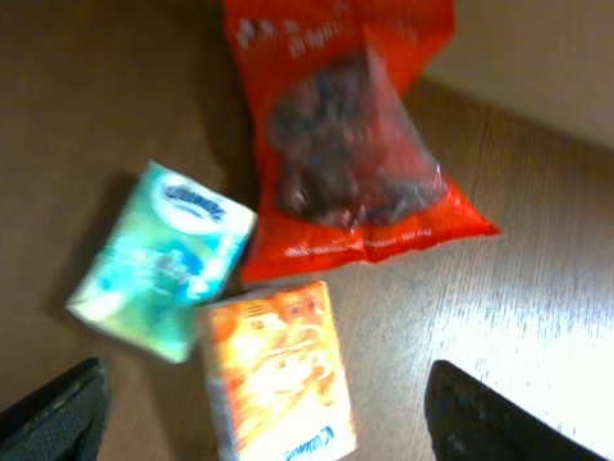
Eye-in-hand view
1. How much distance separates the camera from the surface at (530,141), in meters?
Roughly 0.269 meters.
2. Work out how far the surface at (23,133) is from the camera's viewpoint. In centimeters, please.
19.3 centimeters, roughly.
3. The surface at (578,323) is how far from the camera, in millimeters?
Roughly 245 millimeters from the viewpoint.
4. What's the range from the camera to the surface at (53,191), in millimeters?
About 190 millimeters.
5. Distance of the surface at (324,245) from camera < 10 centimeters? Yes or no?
No.
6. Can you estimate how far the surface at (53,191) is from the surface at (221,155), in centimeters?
About 8.5 centimeters.
